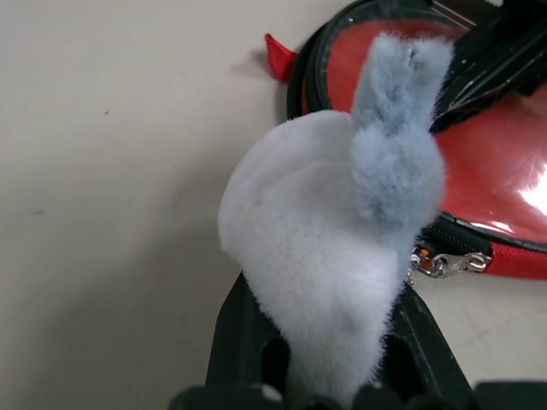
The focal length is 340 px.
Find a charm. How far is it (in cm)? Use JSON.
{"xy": [326, 257], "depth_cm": 5.6}
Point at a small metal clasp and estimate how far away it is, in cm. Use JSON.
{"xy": [441, 264], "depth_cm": 12.1}
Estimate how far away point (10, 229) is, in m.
0.117
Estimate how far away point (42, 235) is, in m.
0.117
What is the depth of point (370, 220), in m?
0.057
